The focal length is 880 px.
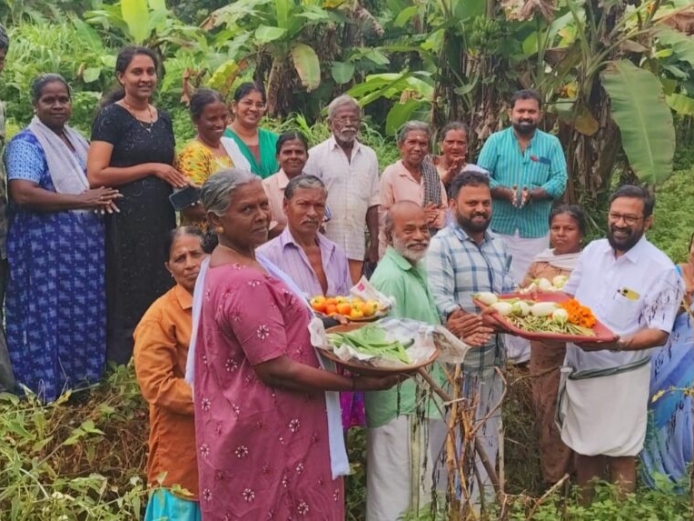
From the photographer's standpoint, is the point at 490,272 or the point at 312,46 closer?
the point at 490,272

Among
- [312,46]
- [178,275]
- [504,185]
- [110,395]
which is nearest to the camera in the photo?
[178,275]

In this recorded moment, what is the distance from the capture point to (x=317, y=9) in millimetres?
8509

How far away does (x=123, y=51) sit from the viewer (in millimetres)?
4384

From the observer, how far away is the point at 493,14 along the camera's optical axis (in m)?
7.23

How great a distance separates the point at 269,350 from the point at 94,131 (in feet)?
6.73

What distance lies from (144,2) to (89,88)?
1.56 meters

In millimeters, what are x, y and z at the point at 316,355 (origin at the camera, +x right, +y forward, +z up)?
(-102, 2959, -317)

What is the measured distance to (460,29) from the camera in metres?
7.49

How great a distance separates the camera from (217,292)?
278 centimetres

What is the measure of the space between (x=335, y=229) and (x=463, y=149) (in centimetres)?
109

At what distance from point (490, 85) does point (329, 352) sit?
498cm

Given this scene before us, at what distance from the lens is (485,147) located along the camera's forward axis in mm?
5926

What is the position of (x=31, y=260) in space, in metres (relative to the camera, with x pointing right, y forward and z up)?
(-1.52, 4.31, 0.00)

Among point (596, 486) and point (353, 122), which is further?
point (353, 122)

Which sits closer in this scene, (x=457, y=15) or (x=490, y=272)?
(x=490, y=272)

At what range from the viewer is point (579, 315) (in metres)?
3.84

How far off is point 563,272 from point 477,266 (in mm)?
1014

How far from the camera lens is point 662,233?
28.3ft

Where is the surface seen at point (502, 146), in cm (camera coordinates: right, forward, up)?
(105, 586, 76)

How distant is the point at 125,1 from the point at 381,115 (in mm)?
3347

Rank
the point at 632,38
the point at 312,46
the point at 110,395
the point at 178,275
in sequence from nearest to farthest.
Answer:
1. the point at 178,275
2. the point at 110,395
3. the point at 632,38
4. the point at 312,46

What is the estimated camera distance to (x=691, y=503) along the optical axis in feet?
11.4
